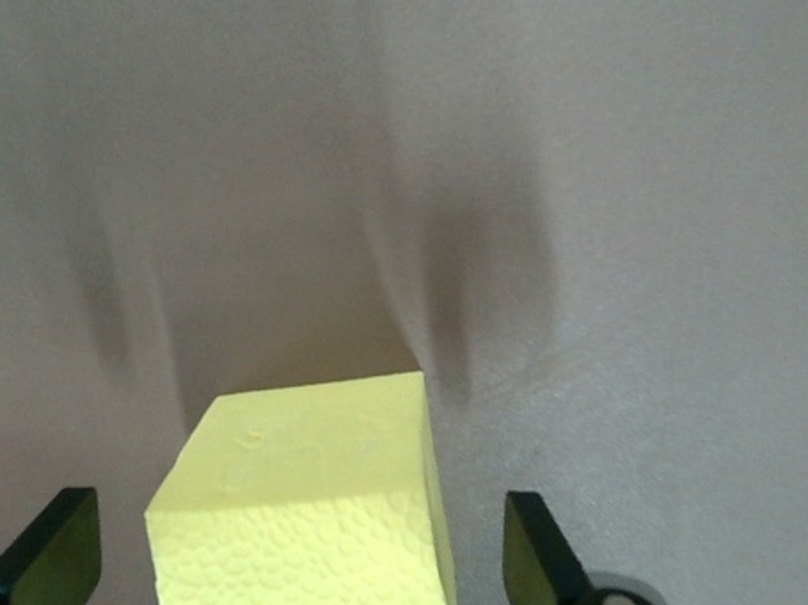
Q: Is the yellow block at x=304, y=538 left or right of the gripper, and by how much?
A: 0.3 cm to the right
